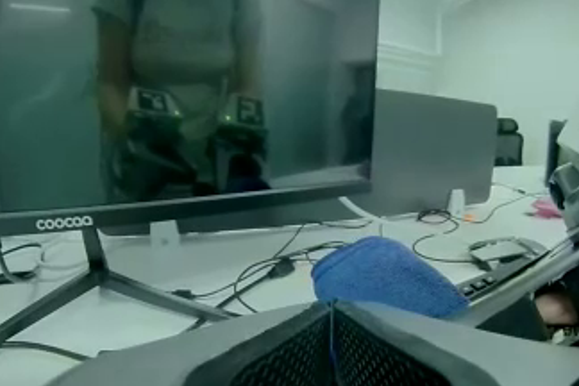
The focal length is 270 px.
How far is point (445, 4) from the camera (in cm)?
315.2
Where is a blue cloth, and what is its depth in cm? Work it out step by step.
Position in the image: (379, 270)
Opposite edges: (317, 264), (452, 284)
Span in pixels = sqrt((452 - 317)**2 + (284 - 264)**2) = 136 px
Real span ~ 8.7 cm
Depth = focal length * real span / span in pixels = 270 * 8.7 / 136 = 17.3 cm
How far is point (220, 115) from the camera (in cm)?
22.2
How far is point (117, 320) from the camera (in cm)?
18.5
